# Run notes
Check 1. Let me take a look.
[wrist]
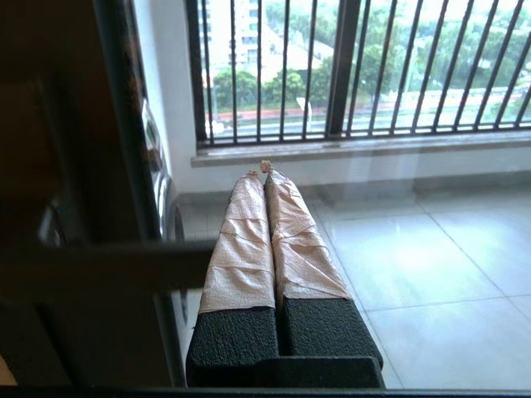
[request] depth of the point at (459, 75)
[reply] Close to 6.5 ft.
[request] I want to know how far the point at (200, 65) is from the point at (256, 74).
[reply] The distance is about 0.9 ft.
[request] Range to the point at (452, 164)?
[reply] Estimated at 7.0 ft.
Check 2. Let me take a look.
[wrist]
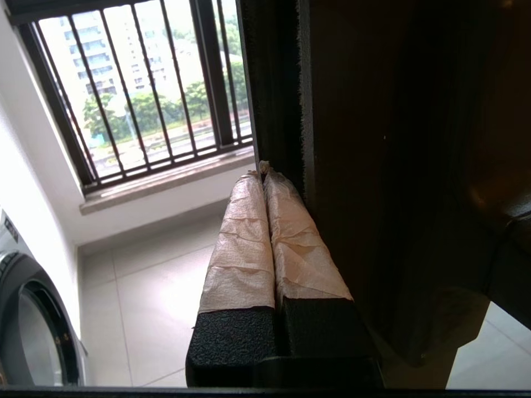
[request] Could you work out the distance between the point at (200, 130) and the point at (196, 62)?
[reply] ~1.1 ft
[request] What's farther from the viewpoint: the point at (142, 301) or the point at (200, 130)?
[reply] The point at (200, 130) is farther.
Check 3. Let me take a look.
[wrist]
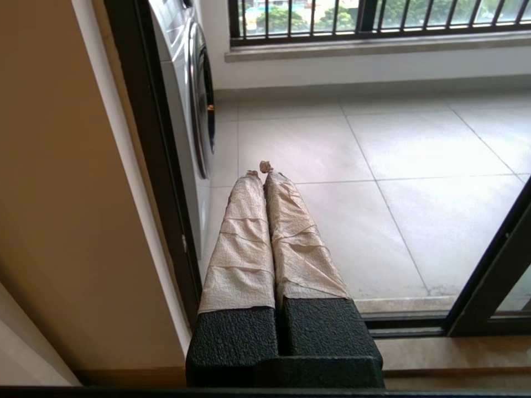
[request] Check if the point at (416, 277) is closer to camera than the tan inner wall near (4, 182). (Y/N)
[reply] N.
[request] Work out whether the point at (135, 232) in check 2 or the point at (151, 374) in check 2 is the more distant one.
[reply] The point at (135, 232) in check 2.
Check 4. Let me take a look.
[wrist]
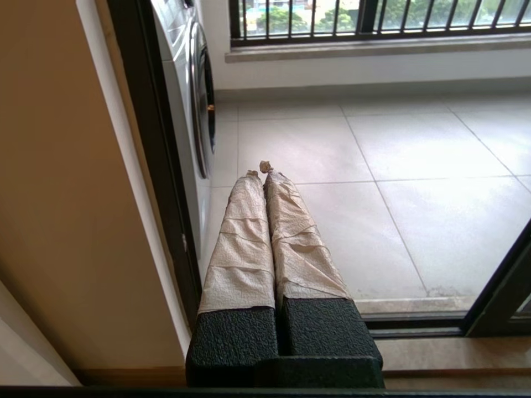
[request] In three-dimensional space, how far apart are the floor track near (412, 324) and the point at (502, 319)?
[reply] Around 0.8 ft.
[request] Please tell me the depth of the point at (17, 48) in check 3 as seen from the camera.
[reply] The camera is 1.1 ft from the point at (17, 48) in check 3.
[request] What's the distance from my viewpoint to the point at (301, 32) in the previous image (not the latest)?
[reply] Looks like 6.9 ft.
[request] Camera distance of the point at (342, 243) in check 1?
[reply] Roughly 5.8 ft.
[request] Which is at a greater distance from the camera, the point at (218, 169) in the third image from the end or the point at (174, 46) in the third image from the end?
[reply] The point at (218, 169) in the third image from the end is the farther one.
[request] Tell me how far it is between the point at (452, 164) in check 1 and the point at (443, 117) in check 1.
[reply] The distance is about 0.9 ft.
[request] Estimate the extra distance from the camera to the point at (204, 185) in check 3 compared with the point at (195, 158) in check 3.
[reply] The point at (204, 185) in check 3 is 0.6 ft farther back.
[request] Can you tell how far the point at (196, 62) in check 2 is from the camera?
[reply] Close to 5.5 ft.
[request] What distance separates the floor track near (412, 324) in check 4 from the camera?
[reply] Estimated at 3.3 ft.
